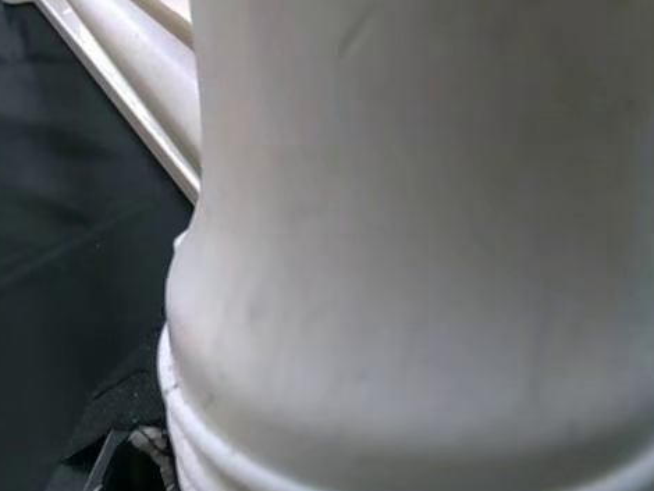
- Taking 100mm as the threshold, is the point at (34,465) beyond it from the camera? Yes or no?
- Yes.
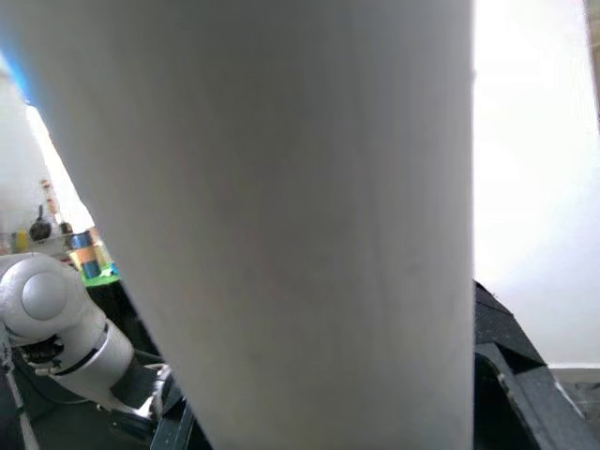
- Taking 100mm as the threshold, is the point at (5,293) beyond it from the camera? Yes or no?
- Yes.
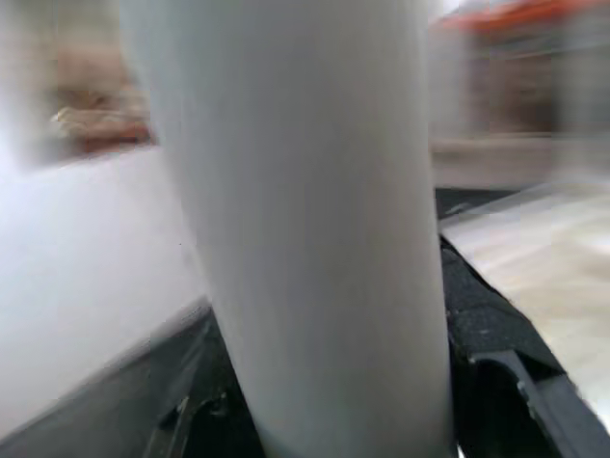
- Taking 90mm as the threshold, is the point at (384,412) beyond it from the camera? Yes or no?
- No.
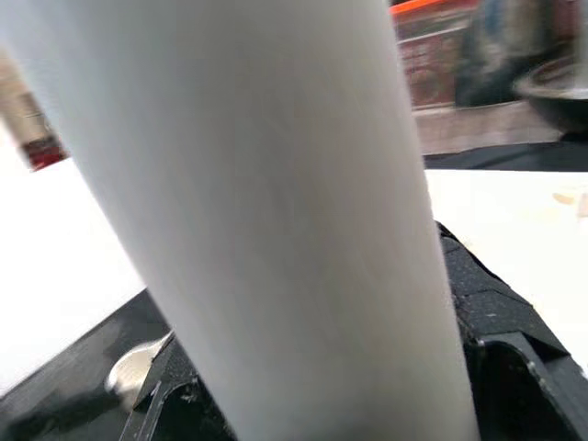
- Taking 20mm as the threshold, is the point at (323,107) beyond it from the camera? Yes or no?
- Yes.
